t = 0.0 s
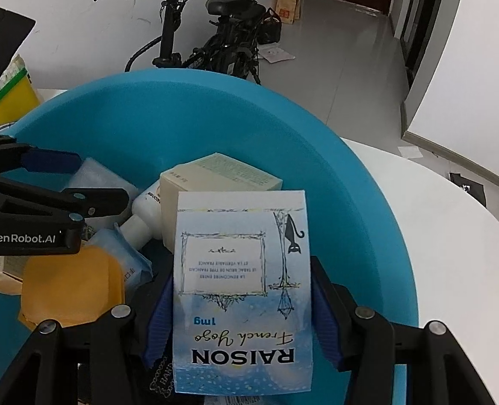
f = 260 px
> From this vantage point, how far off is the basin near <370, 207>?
~0.121 m.
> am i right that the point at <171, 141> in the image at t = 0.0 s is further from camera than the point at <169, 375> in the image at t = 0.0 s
Yep.
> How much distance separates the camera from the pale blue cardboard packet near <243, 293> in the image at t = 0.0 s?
~0.098 m.
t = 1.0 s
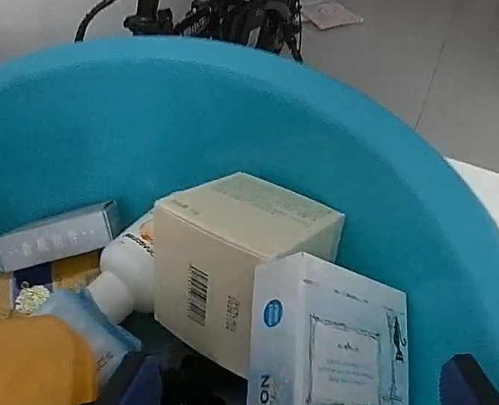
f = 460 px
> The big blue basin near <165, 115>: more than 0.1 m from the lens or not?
Yep.
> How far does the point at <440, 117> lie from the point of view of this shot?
~1.452 m.
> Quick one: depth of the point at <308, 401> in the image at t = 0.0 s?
~0.106 m.
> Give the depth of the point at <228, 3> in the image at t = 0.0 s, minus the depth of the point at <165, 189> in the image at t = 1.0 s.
0.575 m.
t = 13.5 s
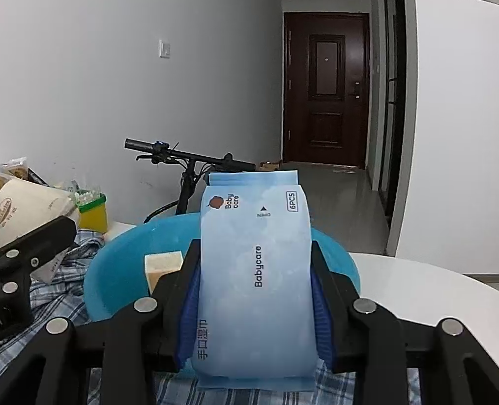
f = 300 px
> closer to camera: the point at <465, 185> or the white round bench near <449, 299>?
The white round bench near <449, 299>.
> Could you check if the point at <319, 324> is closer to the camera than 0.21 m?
Yep.
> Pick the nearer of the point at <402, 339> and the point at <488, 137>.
The point at <402, 339>.
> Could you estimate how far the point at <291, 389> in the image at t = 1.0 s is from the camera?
~0.116 m.
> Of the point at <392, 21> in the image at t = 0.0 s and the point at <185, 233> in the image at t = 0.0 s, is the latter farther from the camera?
Nope.
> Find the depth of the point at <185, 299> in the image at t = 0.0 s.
~0.097 m.
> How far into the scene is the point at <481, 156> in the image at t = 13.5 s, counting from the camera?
~1.257 m.
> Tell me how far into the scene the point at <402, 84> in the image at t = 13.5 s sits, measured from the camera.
~2.038 m.
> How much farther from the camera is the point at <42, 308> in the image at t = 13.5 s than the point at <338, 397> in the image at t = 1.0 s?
0.242 m.
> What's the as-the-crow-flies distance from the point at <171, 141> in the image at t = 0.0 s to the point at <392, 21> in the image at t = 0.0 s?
~3.475 m.
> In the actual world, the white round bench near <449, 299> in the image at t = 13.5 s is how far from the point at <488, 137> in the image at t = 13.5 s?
~1.316 m.
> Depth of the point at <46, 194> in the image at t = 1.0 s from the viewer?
~0.256 m.
